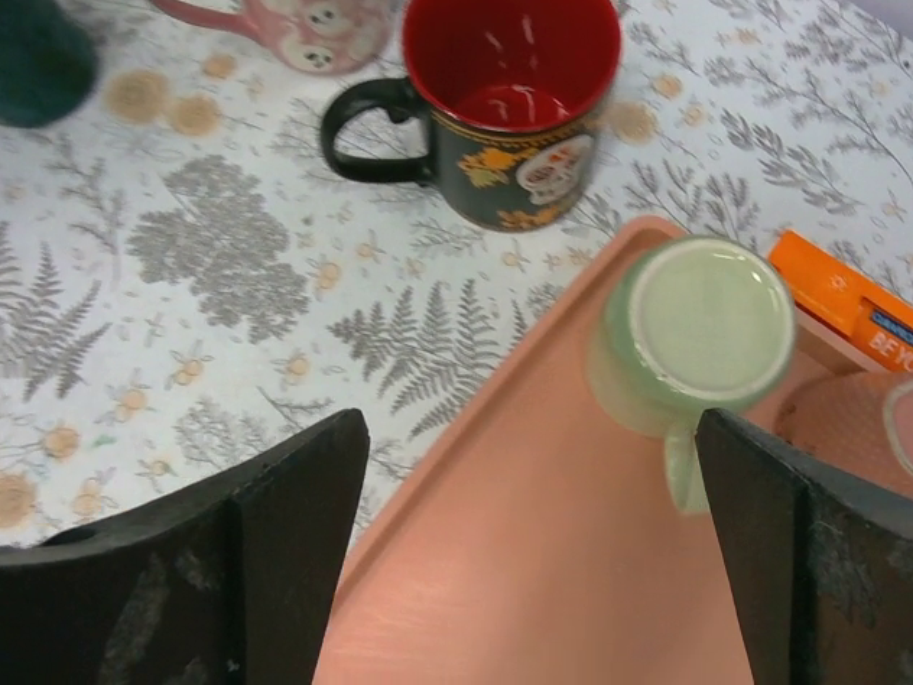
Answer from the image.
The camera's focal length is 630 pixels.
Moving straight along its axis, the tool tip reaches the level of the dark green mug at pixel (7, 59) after 26.0 centimeters.
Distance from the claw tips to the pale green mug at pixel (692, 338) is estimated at 13.5 centimeters.
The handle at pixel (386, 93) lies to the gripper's left.
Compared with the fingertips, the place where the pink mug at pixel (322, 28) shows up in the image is higher.
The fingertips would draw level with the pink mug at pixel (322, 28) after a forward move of 29.3 centimeters.
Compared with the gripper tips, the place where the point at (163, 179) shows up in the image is higher.
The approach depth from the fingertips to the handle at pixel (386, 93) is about 19.6 centimeters.
